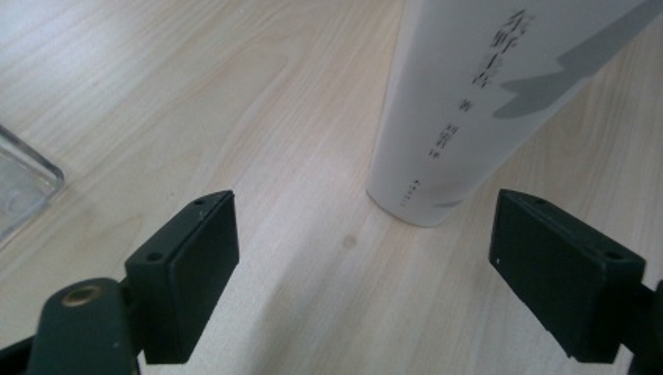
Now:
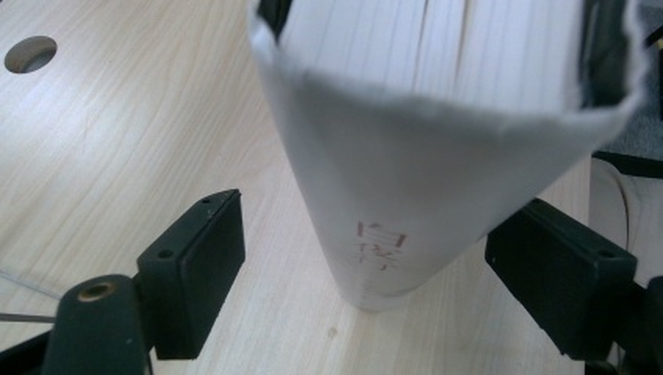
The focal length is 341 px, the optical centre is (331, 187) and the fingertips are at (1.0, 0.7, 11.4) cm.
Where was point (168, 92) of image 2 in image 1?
out of view
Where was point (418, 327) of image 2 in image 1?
[471, 254]
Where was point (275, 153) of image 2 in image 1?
[310, 24]
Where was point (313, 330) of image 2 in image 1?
[323, 233]
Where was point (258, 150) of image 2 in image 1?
[289, 17]
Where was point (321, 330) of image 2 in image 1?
[334, 236]
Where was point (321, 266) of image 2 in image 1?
[349, 157]
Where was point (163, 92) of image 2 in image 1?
out of view
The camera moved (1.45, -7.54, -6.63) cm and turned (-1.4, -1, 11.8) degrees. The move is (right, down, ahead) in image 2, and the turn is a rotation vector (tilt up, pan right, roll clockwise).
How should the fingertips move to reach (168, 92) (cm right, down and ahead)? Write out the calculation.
Same point in image 1: out of view, so can't triangulate
Depth by eye ≈ 30.6 cm
Right of the camera ≈ -14.8 cm
Down from the camera ≈ -8.6 cm
Offset = (right, down, depth) - fingertips = (-14.8, -8.6, 30.6) - (1.0, 0.7, 11.4) = (-15.8, -9.3, 19.2) cm
Between the fingers? no
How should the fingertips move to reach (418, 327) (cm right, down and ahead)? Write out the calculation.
Same point in image 1: (471, 254)
Lens distortion: small
With the camera's turn undone = (471, 254) rotated by (1.4, 1, -11.8) degrees = (487, 215)
Parallax in y = 215 - 327 = -112 px
Pixels from centre = 215 - 187 = 28 px
Depth = (focal length · move down - pixels from centre · move ahead) / parallax = (341 · (-7.54) - 28 · (-6.63)) / (-112) = (-2571.14 - (-185.64)) / (-112) = -2385.5 / (-112) = 21.3 cm
Right of the camera = (x - centre x) · depth / focal length = (418 - 331) · 21.3 / 341 = 5.4 cm
Down from the camera = (y - centre y) · depth / focal length = (327 - 187) · 21.3 / 341 = 8.7 cm
Offset = (right, down, depth) - fingertips = (5.4, 8.7, 21.3) - (1.0, 0.7, 11.4) = (4.4, 8.0, 9.9) cm
Between the fingers? no
